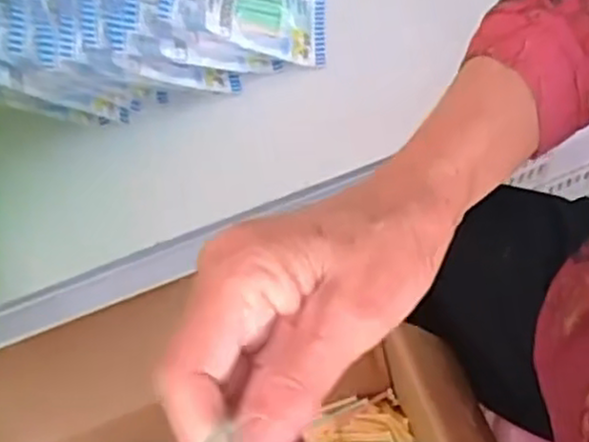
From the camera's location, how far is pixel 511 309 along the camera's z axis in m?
0.603

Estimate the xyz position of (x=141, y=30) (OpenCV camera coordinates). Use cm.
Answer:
(-8.5, -10.9, 46.1)

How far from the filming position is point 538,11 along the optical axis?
1.028 feet

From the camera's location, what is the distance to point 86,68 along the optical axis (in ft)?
1.508

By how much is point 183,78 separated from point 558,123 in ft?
0.800

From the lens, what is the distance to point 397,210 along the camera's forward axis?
250mm

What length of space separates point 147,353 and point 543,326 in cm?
27.3

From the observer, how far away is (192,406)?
220 mm

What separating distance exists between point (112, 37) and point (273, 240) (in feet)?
0.879

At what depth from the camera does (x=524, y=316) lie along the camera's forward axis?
602mm

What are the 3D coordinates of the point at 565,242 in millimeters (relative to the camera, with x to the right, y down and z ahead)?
(232, 18, 596)

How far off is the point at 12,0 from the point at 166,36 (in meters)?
0.086

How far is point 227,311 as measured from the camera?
228 millimetres

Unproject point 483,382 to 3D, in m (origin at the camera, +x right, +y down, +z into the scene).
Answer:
(0.161, 0.137, 0.596)

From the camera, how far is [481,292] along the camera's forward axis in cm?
60.5

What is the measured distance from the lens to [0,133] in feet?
1.589

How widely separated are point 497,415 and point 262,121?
306mm
